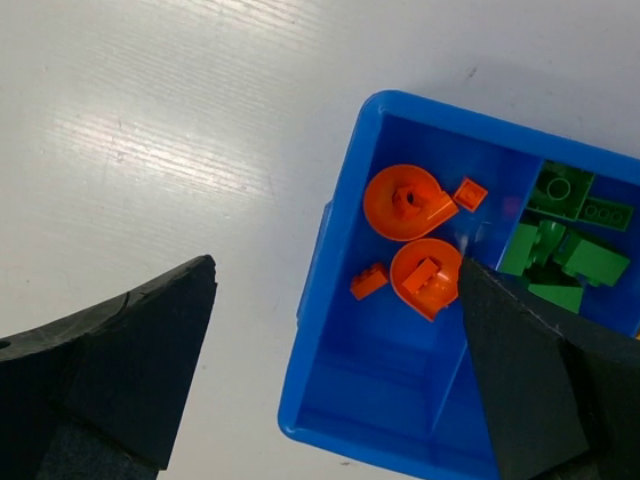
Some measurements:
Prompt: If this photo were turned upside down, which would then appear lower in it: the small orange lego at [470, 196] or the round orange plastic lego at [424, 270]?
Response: the small orange lego

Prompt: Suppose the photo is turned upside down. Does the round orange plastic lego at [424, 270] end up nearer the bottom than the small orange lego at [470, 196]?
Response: no

